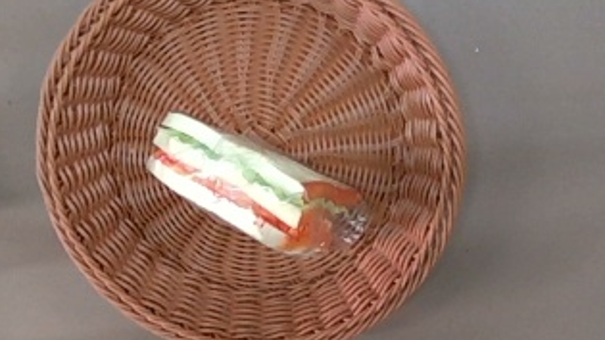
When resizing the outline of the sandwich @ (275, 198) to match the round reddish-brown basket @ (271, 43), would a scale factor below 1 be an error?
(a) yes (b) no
(a) yes
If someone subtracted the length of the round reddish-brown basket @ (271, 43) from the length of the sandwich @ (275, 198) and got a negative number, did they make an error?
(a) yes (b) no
(b) no
